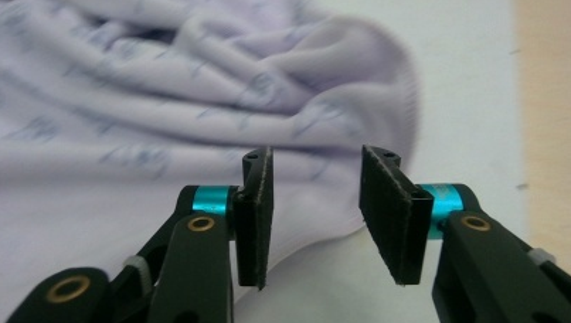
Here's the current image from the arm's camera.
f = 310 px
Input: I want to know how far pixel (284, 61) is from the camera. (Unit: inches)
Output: Approximately 6.4 in
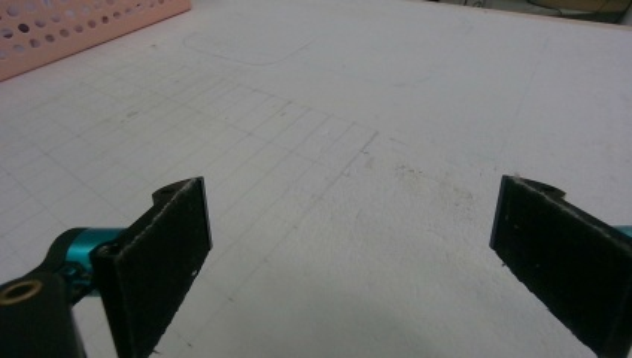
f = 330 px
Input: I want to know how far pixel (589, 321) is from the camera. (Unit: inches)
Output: Approximately 2.6 in
